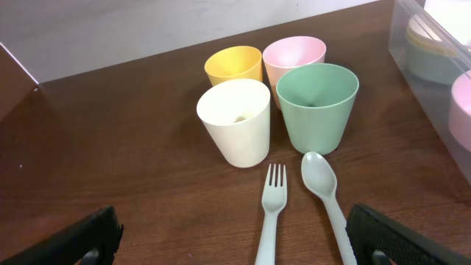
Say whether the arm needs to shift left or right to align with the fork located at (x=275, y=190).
right
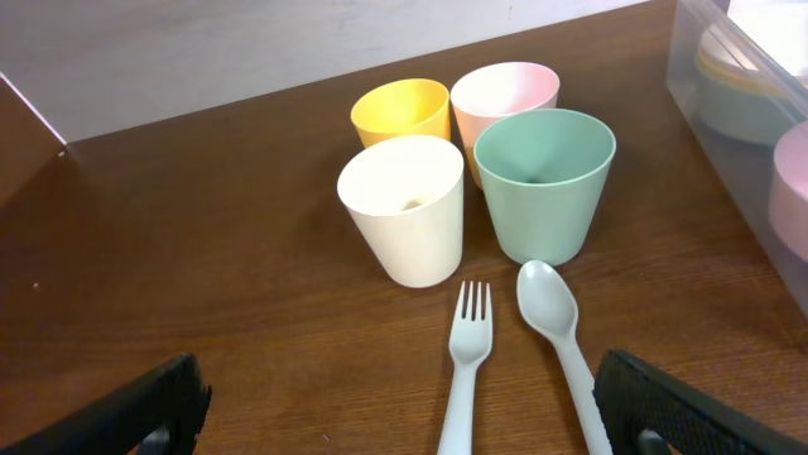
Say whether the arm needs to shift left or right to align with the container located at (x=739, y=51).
right
